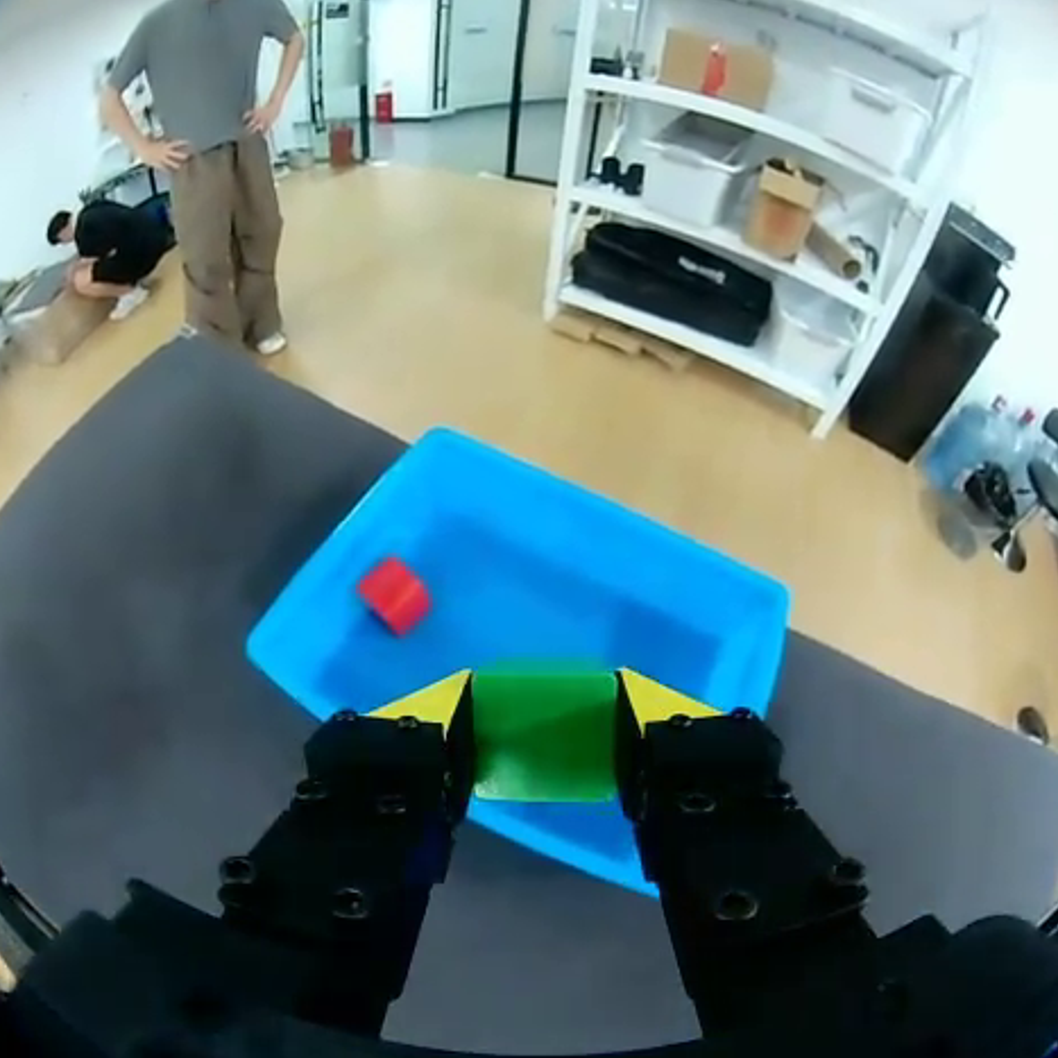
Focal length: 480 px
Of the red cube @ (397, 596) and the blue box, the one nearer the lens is the red cube.
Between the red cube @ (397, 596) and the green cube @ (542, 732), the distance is 7 inches.
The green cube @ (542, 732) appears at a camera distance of 4 inches.
